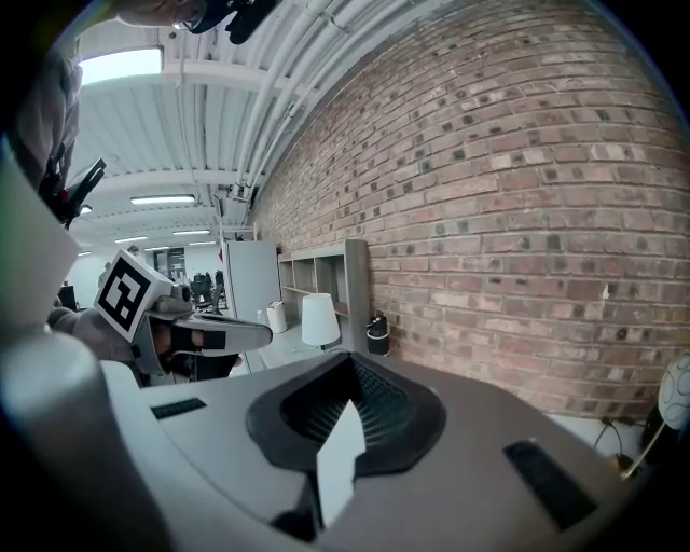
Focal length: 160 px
Measure the width of the white-shaded lamp at 319,327 from the image. I need it in centimetres. A rough figure will do. Leave out the unit. 13
The white-shaded lamp at 319,327 — depth? I need it in centimetres. A rough figure will do. Leave out the unit. 59
Let me know the length of the white-shaded lamp at 319,327. I need it in centimetres. A rough figure will do. Leave out the unit. 20
